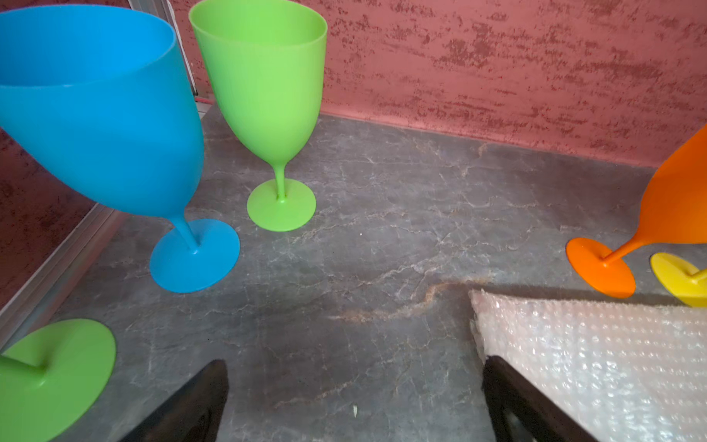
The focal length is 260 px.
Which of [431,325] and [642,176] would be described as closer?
[431,325]

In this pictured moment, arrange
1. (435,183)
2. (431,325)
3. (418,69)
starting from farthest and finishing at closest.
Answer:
(418,69), (435,183), (431,325)

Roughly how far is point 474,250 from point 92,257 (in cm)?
37.3

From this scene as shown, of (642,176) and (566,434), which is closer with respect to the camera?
(566,434)

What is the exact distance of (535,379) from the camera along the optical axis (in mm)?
187

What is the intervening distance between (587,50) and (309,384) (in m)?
0.52

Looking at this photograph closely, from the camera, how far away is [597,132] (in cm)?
44.8

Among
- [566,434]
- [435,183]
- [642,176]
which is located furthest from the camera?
[642,176]

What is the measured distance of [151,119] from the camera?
124 millimetres

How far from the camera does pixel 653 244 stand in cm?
33.7

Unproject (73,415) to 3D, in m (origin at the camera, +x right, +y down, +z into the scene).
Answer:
(-0.179, 0.116, 0.166)

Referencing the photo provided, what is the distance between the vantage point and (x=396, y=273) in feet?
0.85

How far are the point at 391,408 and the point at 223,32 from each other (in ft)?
0.91

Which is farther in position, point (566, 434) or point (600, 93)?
point (600, 93)

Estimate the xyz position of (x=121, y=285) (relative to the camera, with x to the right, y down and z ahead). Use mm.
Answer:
(-194, 51, 219)

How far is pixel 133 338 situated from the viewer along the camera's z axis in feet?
0.65

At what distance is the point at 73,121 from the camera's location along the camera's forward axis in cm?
10.5

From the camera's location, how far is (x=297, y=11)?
7.35 inches

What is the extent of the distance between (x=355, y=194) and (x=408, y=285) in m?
0.12

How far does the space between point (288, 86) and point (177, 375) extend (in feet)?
0.66

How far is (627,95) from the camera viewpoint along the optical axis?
1.308 ft

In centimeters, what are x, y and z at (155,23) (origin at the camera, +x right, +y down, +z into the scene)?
(-10.5, -9.9, 14.0)

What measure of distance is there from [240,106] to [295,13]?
7.9 centimetres
